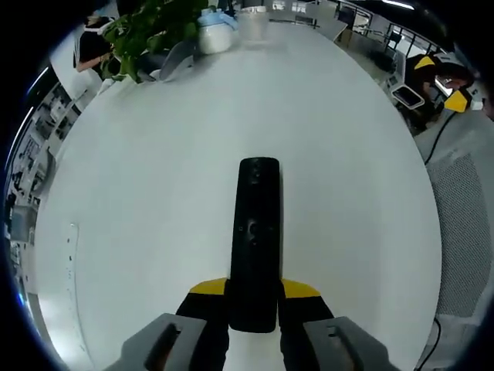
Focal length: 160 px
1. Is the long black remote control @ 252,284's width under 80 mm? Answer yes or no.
yes
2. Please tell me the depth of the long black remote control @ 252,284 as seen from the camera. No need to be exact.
about 0.11 m
